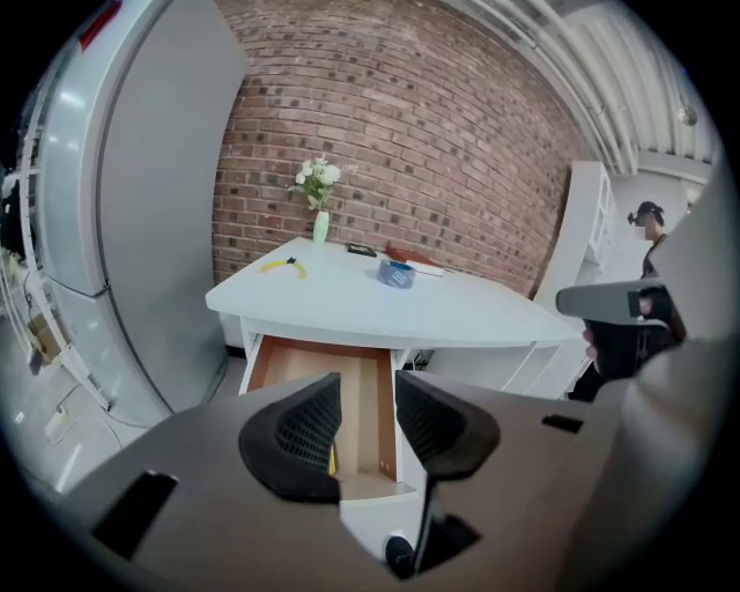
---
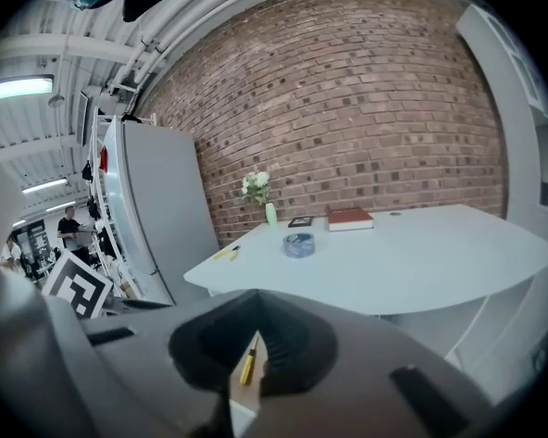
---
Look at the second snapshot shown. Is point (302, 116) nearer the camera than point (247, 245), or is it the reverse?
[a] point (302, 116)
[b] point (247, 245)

b

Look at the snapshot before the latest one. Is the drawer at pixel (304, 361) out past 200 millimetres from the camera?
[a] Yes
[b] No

a

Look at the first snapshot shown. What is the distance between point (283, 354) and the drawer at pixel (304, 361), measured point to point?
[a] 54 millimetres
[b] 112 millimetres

a

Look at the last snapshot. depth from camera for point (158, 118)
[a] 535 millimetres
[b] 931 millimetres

b

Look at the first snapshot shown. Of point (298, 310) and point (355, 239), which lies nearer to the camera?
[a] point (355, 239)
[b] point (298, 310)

b

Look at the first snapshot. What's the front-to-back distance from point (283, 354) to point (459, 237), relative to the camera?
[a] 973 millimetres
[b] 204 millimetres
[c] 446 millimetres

c

